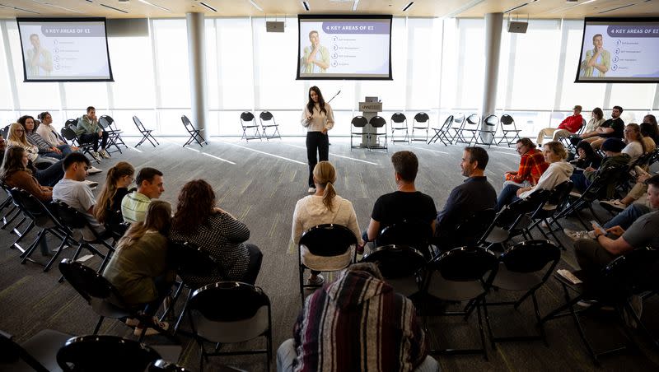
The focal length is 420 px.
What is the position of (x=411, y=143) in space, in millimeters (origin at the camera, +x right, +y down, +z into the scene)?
(2285, -1183, 11648)

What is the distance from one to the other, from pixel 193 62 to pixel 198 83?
558 mm

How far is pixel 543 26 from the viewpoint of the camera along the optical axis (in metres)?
12.0

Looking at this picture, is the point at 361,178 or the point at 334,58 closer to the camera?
the point at 361,178

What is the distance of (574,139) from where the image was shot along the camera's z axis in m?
9.12

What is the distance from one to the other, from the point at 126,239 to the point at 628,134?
685cm

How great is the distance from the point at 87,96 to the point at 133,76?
1.72 meters

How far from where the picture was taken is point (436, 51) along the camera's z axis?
12.2 meters

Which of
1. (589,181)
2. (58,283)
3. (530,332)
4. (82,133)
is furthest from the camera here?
(82,133)

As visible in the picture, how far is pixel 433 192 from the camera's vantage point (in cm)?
678

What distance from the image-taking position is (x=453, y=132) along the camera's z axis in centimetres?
1286

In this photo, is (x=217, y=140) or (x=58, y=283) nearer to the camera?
(x=58, y=283)

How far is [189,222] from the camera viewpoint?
268 cm

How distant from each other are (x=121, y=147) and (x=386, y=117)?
753 centimetres

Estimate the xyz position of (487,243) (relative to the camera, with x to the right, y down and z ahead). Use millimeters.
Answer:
(1730, 628, 4582)

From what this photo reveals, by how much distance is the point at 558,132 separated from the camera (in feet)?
32.9

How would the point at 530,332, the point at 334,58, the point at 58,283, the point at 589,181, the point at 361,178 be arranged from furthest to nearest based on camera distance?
the point at 334,58
the point at 361,178
the point at 589,181
the point at 58,283
the point at 530,332

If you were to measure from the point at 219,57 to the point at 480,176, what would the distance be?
1044 cm

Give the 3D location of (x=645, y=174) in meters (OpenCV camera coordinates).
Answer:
(3.89, -0.14, 5.15)

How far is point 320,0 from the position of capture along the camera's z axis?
350 inches

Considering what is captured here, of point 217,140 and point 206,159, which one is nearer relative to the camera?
point 206,159

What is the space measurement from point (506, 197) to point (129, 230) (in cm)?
409

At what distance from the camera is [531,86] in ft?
41.1
